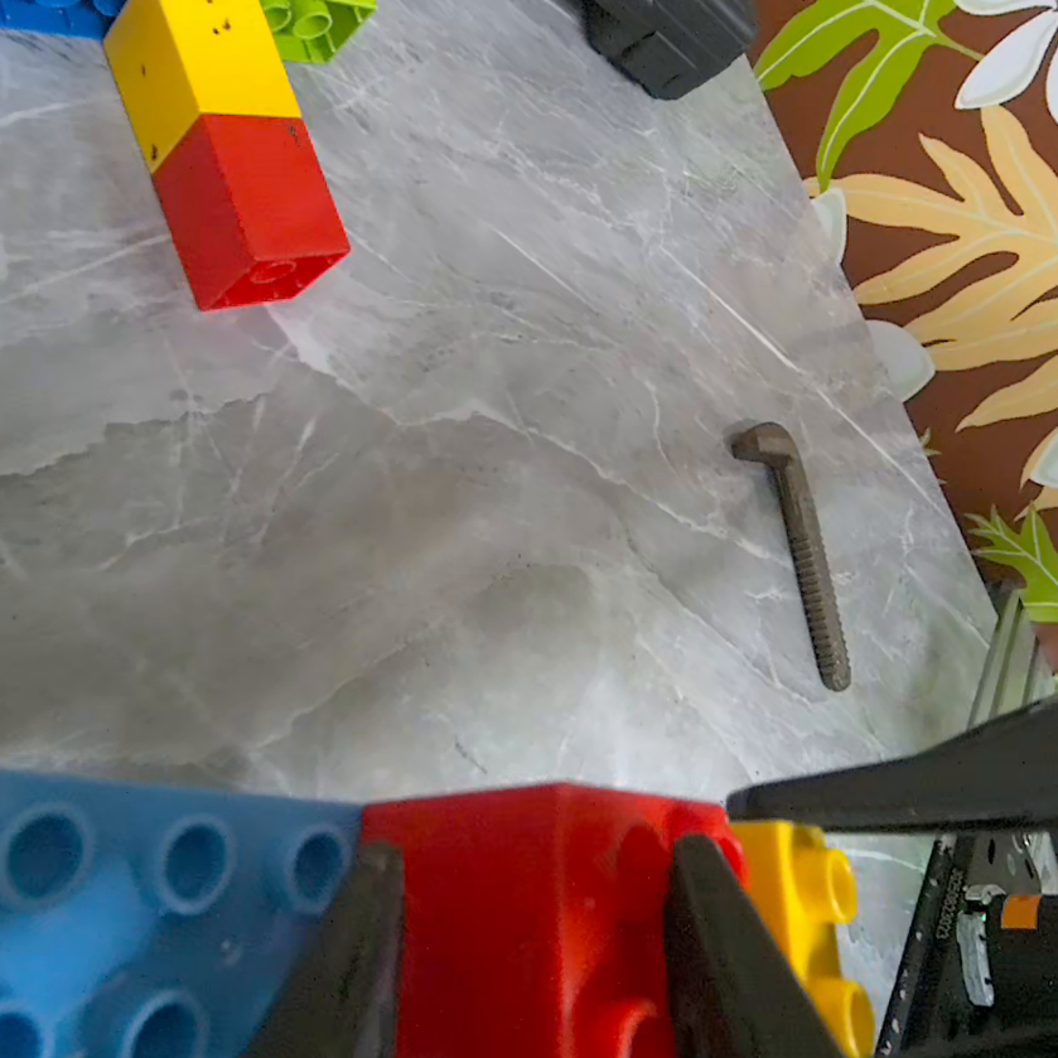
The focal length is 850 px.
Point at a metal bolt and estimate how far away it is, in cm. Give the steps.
Location: (766, 441)
Edges: (754, 424), (848, 659)
Span in pixels = sqrt((848 - 754)^2 + (659 - 424)^2) = 253 px
Physical span: about 11.7 cm
Distance from the camera = focal length * physical span / span in pixels = 850 * 11.7 / 253 = 39.3 cm
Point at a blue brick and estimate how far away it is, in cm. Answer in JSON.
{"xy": [101, 914], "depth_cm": 8.5}
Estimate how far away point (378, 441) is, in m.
0.26
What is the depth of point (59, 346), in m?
0.20
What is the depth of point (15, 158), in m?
0.21
